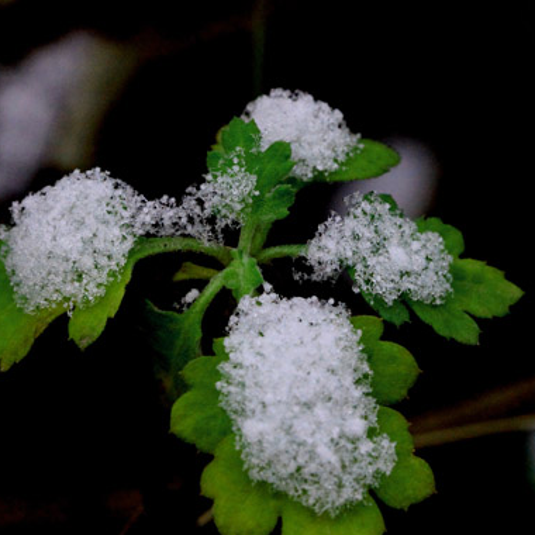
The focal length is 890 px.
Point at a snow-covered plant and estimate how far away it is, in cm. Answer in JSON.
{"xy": [271, 344], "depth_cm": 8.3}
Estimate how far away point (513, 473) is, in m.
0.114
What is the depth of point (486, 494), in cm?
11.4
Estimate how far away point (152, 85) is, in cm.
11.9
